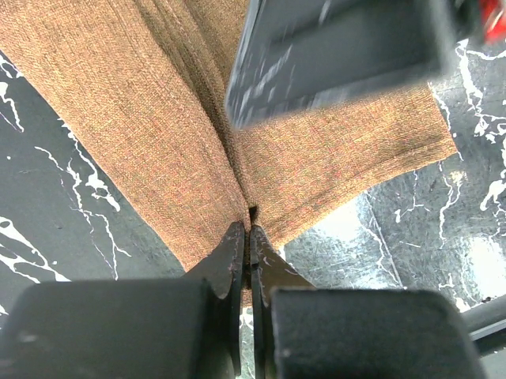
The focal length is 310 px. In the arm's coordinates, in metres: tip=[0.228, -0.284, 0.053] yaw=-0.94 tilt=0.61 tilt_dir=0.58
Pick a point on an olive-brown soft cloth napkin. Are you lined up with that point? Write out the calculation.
Olive-brown soft cloth napkin: pixel (134, 71)
Going straight down, the gripper lands at: (249, 213)
Gap right in the picture ≈ -0.058 m
Gap up in the picture ≈ 0.076 m
Picture right, in the arm's axes = (cos(yaw), sin(yaw)) = (cos(-0.94), sin(-0.94)) = (0.590, -0.808)
Picture up, in the arm's axes = (-sin(yaw), cos(yaw)) = (0.808, 0.590)
Move = gap right × picture right + gap up × picture up = -0.058 × (0.590, -0.808) + 0.076 × (0.808, 0.590) = (0.027, 0.092) m
Goal = tip + move = (0.228, -0.284) + (0.027, 0.092) = (0.255, -0.192) m
Length of the move = √(0.027² + 0.092²) = 0.096 m
Lined up (within 0.02 m)? 0.096 ≥ 0.02, so no
